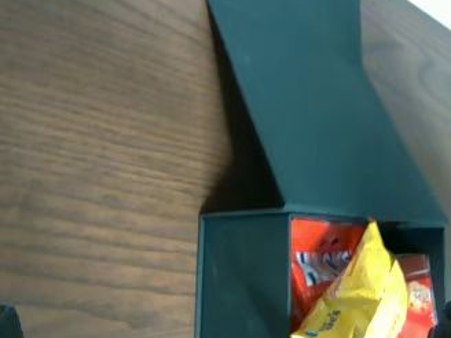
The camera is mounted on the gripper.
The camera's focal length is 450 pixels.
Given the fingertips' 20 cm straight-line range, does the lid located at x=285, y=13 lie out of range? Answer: Yes.
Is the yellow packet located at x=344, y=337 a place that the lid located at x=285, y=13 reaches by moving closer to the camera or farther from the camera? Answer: Closer.
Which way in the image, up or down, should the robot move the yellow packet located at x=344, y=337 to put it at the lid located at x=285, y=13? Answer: Up.
